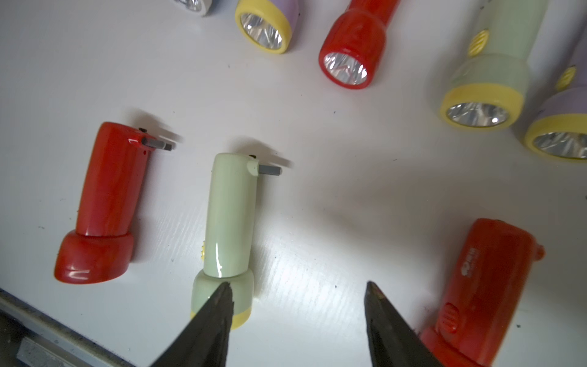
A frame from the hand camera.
Q1. Is the green flashlight at (486, 96) less than 200 mm from where the fingers end? (Y/N)
A1. Y.

Q2. Is the red flashlight at (94, 254) less than 300 mm from where the fingers end? (Y/N)
A2. Y.

